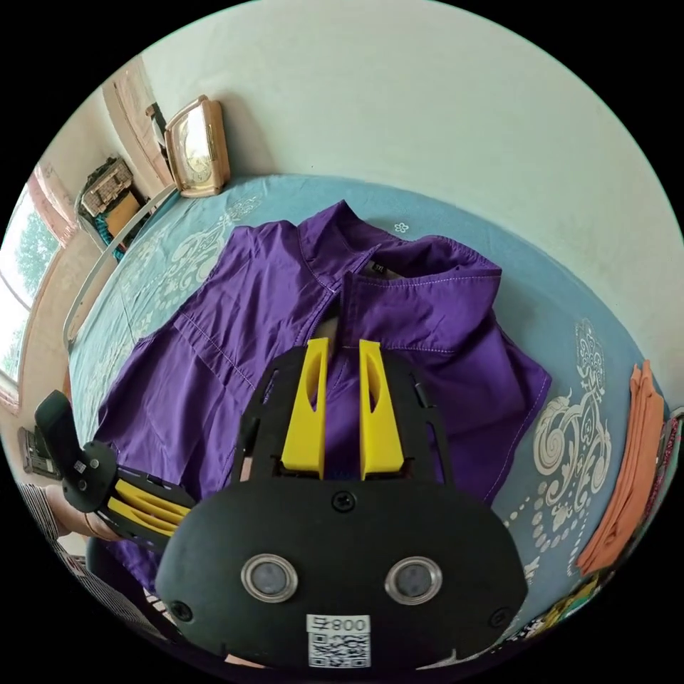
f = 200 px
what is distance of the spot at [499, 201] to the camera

22.7 centimetres.

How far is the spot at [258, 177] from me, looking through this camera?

40.4 centimetres.

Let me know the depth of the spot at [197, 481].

15.3 centimetres.

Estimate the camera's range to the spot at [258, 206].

33.5 centimetres.

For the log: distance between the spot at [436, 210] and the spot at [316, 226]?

20.5 centimetres.

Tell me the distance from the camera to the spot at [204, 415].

18.3 centimetres.

